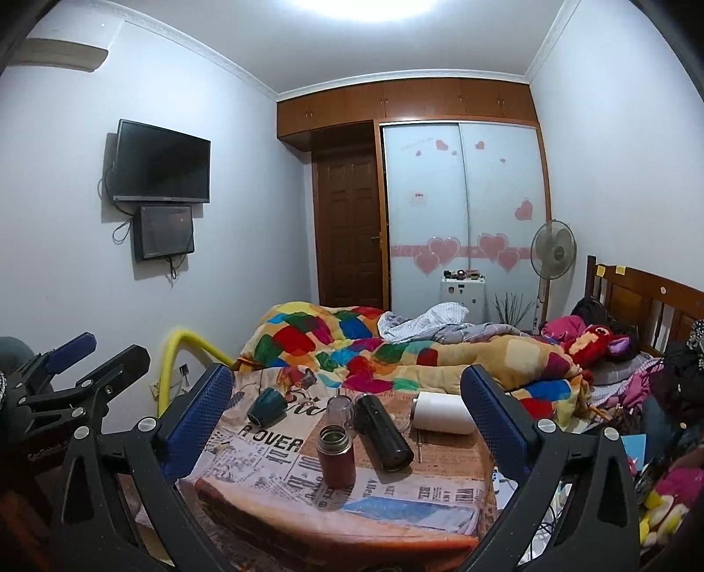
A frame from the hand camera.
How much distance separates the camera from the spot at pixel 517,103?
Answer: 164.7 cm
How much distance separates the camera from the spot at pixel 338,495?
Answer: 37.4 cm
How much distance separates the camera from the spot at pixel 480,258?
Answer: 211.6 cm
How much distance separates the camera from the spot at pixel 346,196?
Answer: 298.2 cm
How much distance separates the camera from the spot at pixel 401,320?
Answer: 132.2 cm
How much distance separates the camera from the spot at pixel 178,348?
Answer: 140.3 cm
